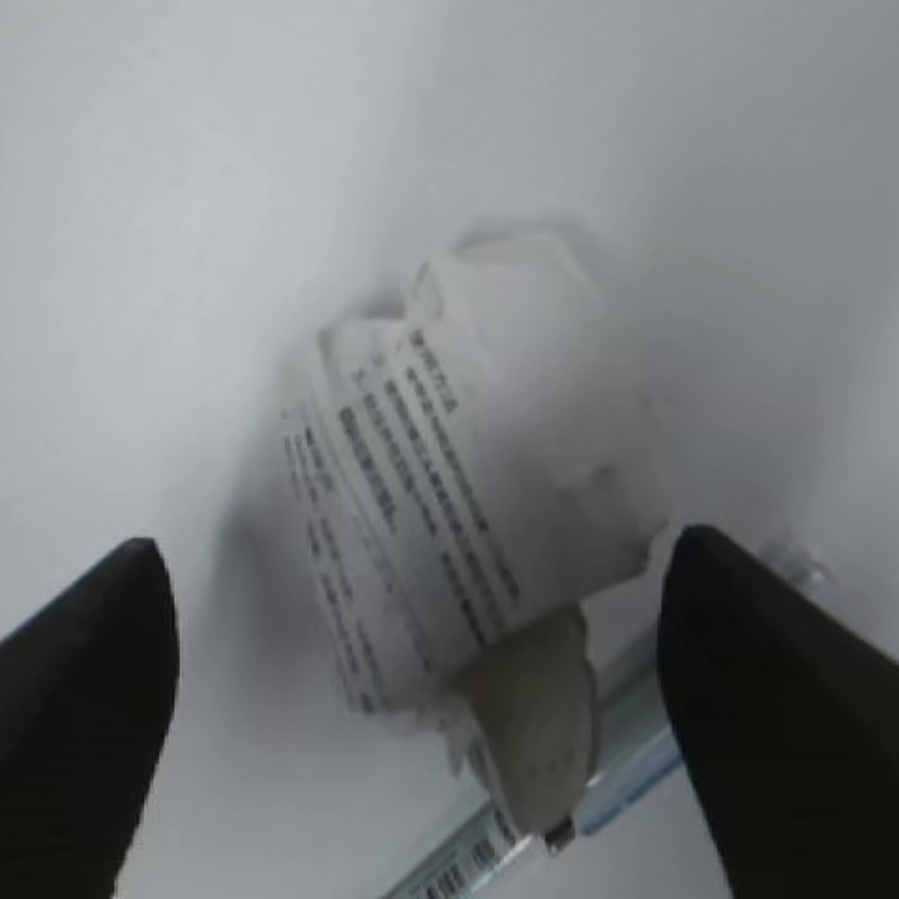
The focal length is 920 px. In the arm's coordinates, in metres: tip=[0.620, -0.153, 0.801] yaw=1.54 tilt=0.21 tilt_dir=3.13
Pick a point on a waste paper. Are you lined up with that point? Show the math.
Waste paper: at (467, 506)
Where the gripper would land: (423, 608)
Gap right in the image ≈ 0.006 m
Gap up in the image ≈ 0.015 m
Image right, in the arm's axes = (cos(yaw), sin(yaw)) = (cos(1.54), sin(1.54)) = (0.031, 1.000)
Image up, in the arm's axes = (-sin(yaw), cos(yaw)) = (-1.000, 0.031)
Move = gap right × image right + gap up × image up = 0.006 × (0.031, 1.000) + 0.015 × (-1.000, 0.031) = (-0.015, 0.006) m
Target = tip + move = (0.620, -0.153) + (-0.015, 0.006) = (0.605, -0.147) m
Length of the move = √((-0.015)² + 0.006²) = 0.016 m
Lined up (within 0.02 m)? 0.016 < 0.02, so yes
